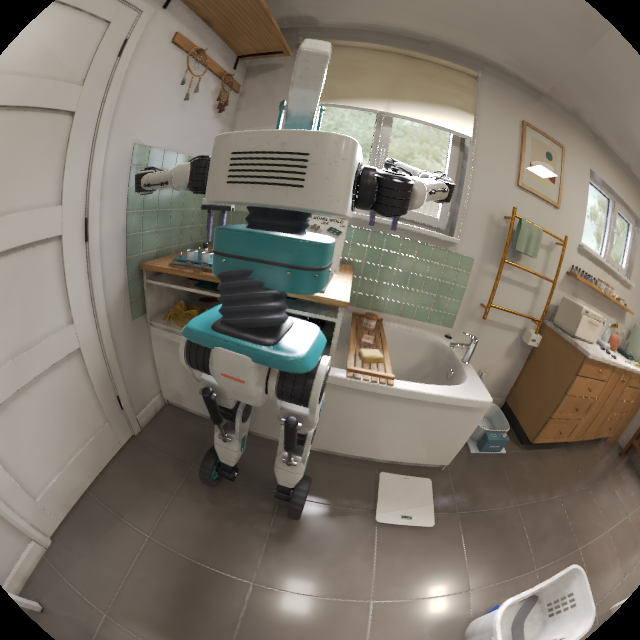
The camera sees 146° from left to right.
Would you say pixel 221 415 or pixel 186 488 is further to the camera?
pixel 186 488

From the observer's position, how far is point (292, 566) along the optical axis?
2.050ft

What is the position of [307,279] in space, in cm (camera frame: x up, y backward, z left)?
(8.1, -49.7, 2.5)

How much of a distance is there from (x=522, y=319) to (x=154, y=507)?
8.069 feet

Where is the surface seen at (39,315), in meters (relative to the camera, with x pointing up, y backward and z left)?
(0.015, -0.451, 0.932)

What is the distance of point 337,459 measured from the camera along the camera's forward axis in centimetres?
118.3

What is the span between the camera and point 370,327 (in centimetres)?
137.5

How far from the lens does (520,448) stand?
126.0cm

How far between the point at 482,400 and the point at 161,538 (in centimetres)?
149.2

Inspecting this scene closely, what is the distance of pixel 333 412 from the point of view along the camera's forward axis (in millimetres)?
1054

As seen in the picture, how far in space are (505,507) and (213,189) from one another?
1.886m

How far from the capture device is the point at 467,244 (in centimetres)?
132.6

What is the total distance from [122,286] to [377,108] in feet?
5.409

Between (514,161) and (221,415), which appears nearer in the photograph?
(221,415)

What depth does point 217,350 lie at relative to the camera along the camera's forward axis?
49.3cm

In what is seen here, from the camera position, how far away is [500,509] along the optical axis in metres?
0.841

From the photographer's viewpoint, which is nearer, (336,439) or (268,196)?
(268,196)

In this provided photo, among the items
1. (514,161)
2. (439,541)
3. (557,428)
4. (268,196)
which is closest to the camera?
(268,196)

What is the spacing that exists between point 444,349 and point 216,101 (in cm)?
205.7

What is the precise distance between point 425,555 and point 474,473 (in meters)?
0.644

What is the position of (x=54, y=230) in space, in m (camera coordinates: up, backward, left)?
(0.290, -0.441, 0.860)

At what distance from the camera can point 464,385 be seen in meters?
1.016

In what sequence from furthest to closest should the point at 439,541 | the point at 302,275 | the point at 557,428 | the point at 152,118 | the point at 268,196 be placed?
the point at 557,428 → the point at 439,541 → the point at 152,118 → the point at 302,275 → the point at 268,196
